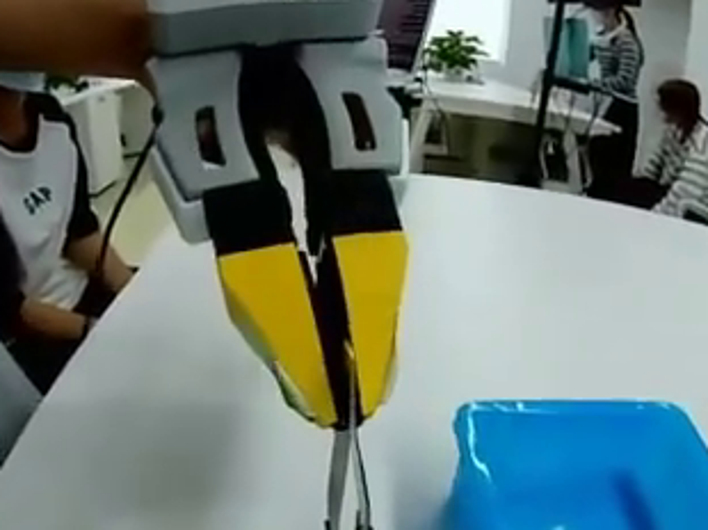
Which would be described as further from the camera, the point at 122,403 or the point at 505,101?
the point at 505,101

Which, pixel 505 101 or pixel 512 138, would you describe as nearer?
pixel 505 101

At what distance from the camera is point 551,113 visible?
6.213 ft

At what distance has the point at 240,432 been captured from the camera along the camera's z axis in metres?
0.236

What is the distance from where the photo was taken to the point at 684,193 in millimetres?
1668

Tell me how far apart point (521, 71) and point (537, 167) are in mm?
2166

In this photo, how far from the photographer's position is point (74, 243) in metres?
0.787

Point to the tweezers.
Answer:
(343,487)

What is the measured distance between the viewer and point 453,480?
0.202m

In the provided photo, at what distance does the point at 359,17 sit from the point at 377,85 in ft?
0.088

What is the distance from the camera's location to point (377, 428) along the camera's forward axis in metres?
0.245

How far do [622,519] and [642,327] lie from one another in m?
0.219

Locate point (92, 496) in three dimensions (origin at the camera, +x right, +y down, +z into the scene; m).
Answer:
(-0.129, 0.106, 0.190)

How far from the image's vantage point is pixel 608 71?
1643 mm

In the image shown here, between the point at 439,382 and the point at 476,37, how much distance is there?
10.362ft

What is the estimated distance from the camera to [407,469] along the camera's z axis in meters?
0.221

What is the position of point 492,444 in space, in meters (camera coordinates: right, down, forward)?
(0.060, 0.076, 0.192)

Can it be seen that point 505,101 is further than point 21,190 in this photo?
Yes
